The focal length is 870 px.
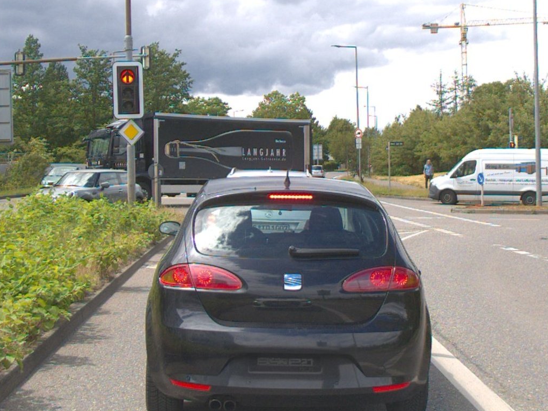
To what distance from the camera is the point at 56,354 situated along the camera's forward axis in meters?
7.08

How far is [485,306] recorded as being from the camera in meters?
9.96

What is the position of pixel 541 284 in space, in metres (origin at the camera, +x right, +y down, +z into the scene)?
(3.60, 1.01, 11.80)

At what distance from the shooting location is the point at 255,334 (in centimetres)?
472

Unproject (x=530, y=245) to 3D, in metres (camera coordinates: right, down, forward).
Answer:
(5.24, 0.77, 17.89)

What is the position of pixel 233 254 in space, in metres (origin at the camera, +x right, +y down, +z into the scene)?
(-0.23, 0.26, 4.86)

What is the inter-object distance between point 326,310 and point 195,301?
74 centimetres

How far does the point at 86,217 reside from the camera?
47.2 ft

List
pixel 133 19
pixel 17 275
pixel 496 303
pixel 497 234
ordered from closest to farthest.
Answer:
pixel 17 275 < pixel 496 303 < pixel 133 19 < pixel 497 234

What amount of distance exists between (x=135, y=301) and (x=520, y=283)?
17.5 feet

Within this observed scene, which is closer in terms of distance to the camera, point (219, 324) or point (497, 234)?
point (219, 324)

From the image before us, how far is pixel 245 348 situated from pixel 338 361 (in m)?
0.53

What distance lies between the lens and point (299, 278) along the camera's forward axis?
189 inches

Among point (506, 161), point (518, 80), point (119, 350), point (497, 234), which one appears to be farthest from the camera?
point (518, 80)

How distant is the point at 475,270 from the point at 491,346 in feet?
19.8

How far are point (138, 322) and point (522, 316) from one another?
404cm

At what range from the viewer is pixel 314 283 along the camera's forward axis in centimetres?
477

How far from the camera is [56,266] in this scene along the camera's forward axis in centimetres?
921

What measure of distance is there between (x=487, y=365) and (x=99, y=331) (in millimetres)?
3516

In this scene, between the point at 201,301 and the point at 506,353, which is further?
the point at 506,353

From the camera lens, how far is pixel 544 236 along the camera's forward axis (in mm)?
19689

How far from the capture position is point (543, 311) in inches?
380

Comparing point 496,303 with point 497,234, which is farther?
point 497,234
